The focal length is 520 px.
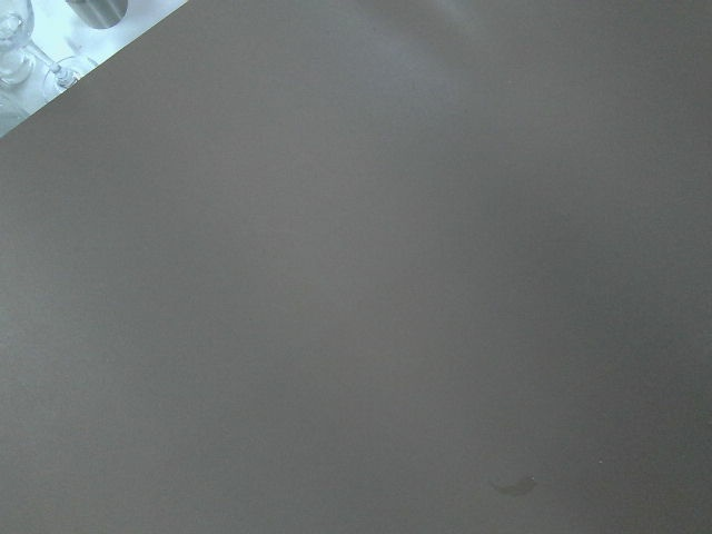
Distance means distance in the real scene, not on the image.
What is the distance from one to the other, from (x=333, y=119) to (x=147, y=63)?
0.578 ft

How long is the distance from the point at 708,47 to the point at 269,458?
50.2 cm

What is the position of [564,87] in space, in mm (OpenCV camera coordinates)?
(177, -156, 440)

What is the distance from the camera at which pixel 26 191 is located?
0.450 meters

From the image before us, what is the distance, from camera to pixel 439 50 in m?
0.451

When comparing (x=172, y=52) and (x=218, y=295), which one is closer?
(x=218, y=295)

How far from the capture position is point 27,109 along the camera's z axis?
0.575 meters

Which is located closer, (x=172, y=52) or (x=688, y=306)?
(x=688, y=306)

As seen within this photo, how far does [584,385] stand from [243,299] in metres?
0.279

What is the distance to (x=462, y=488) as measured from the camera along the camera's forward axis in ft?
1.294

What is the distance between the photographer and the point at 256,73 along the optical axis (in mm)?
456

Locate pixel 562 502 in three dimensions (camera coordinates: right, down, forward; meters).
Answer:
(0.155, 0.175, 0.389)

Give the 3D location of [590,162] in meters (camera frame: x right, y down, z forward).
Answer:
(0.194, -0.089, 0.429)

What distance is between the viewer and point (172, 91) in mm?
457

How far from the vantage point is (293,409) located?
1.345 feet

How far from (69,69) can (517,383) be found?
1.861 ft

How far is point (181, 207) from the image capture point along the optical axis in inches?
17.36

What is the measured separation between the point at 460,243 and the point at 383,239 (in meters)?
0.063

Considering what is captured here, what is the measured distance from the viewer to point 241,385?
1.362 feet

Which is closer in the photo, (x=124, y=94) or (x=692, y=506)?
(x=692, y=506)

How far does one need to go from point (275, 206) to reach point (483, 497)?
28.4 cm
